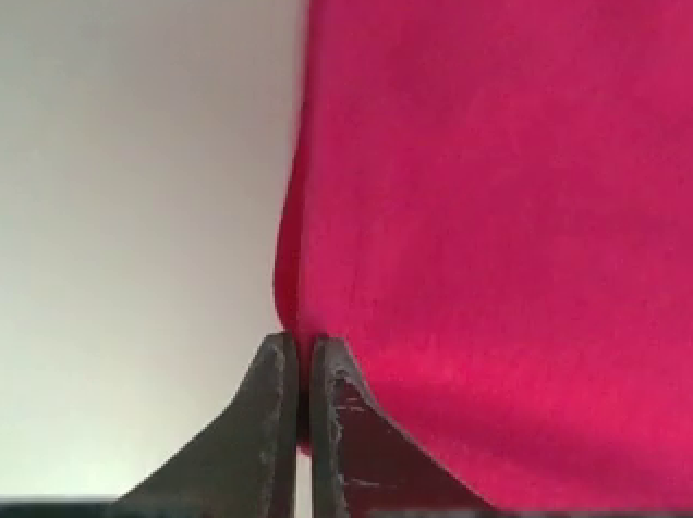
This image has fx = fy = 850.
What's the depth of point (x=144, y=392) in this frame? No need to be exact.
36 cm
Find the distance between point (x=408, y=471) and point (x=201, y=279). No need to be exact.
31 cm
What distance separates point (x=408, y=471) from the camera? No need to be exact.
9 cm
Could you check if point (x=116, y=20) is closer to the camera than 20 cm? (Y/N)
N
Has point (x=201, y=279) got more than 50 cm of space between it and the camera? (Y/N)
N
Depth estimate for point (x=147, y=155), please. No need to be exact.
37 cm
